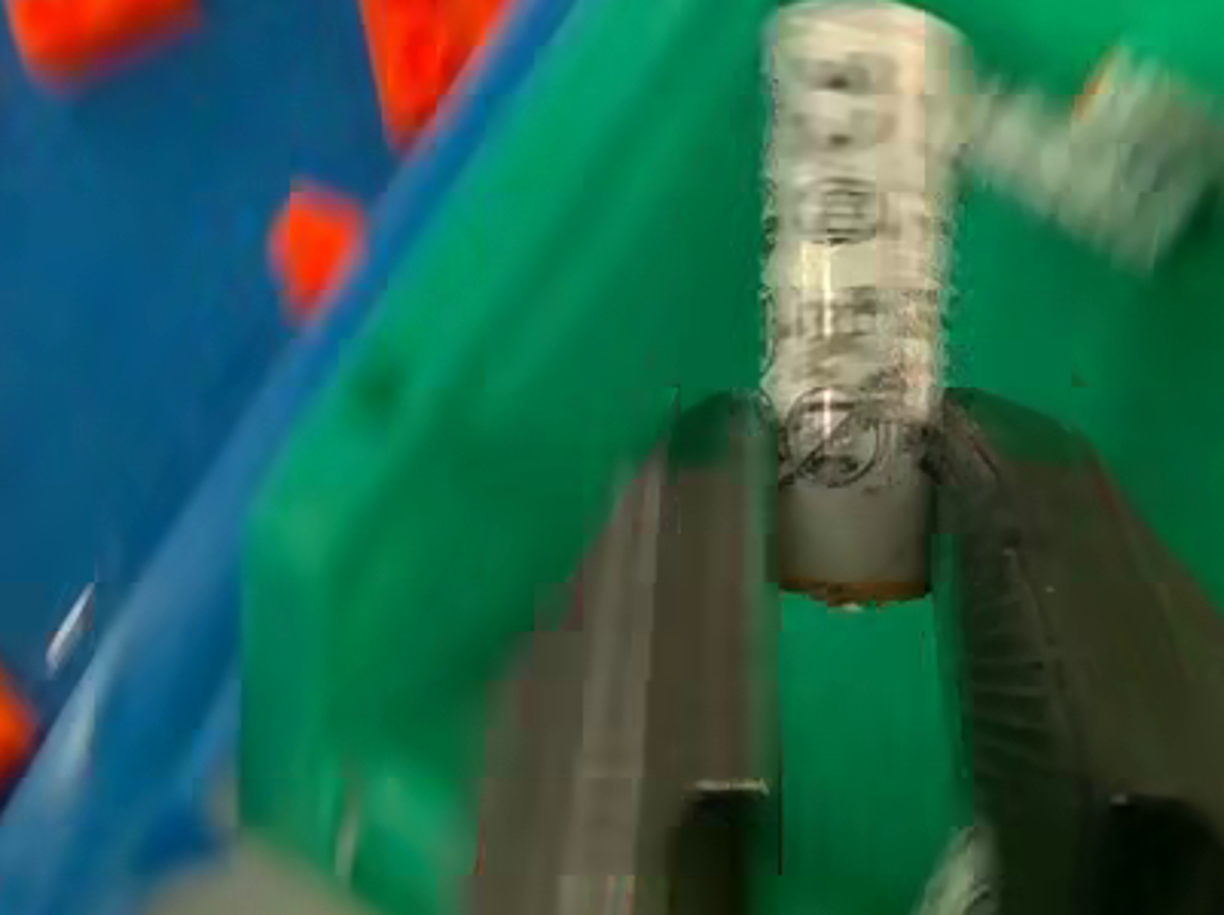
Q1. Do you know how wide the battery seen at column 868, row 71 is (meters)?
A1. 0.015 meters.

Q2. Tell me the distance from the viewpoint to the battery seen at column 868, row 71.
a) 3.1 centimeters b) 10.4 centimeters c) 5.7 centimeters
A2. b)

